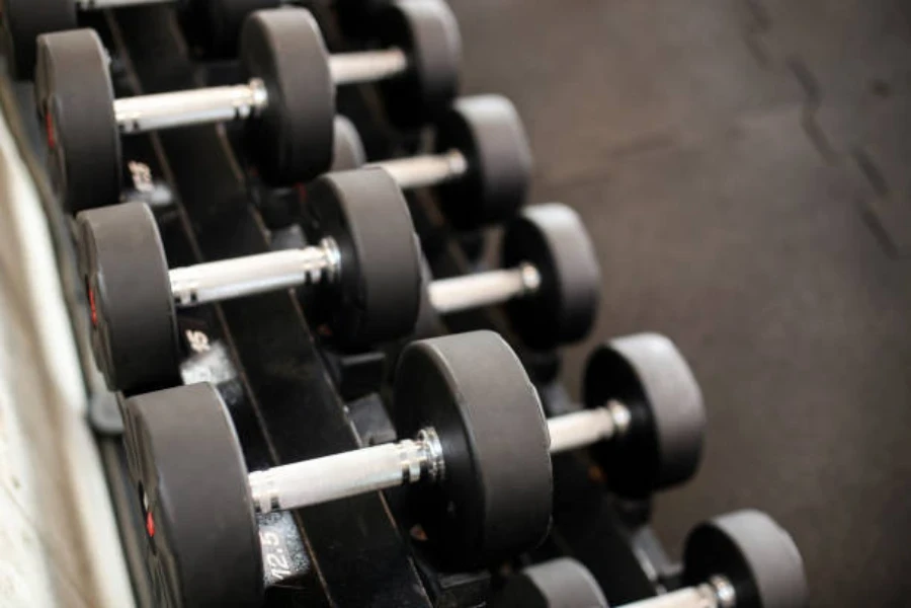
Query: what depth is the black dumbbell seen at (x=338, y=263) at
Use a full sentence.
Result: The camera is separated from the black dumbbell seen at (x=338, y=263) by 1.5 m.
